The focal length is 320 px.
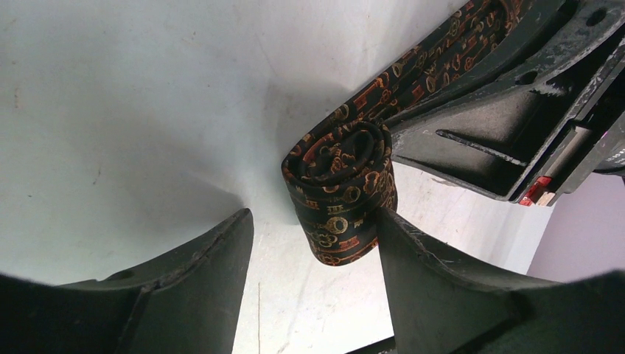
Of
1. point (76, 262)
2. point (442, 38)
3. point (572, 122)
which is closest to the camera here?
point (76, 262)

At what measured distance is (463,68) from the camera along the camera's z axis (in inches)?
8.90

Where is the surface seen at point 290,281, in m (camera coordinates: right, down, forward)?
(-0.015, 0.062, 0.188)

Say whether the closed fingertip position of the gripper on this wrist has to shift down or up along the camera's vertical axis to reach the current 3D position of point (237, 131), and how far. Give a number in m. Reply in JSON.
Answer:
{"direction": "up", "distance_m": 0.038}

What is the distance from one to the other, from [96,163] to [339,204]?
0.302 feet

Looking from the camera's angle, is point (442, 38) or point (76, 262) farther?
point (442, 38)

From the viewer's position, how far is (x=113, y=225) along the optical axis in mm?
115

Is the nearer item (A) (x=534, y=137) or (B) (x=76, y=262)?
(B) (x=76, y=262)

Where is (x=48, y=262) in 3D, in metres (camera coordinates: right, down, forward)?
(-0.090, 0.029, 0.106)

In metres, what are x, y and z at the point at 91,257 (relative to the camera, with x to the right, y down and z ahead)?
(-0.081, 0.029, 0.114)

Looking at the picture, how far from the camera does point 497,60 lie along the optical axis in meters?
0.17

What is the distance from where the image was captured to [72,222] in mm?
107

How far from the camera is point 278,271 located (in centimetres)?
17.9

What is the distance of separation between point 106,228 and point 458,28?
23.7cm

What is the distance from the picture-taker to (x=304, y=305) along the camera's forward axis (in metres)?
0.20

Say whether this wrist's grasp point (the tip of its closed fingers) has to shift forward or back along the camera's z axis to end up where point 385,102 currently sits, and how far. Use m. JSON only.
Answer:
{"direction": "forward", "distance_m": 0.040}

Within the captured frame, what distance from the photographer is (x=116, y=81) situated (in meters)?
0.10

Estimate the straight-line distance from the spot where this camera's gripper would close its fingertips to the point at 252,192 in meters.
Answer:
0.03

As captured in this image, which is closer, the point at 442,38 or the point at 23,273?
the point at 23,273

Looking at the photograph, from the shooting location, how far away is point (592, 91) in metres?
0.14

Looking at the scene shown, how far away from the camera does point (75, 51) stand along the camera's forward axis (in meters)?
0.09

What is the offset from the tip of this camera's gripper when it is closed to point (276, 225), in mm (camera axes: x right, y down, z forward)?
(-18, 8, 19)

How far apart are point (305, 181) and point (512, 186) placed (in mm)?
113

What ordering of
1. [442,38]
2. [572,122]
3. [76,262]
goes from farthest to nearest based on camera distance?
[442,38] → [572,122] → [76,262]

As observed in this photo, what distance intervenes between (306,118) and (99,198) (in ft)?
0.31

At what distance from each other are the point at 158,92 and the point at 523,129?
173 millimetres
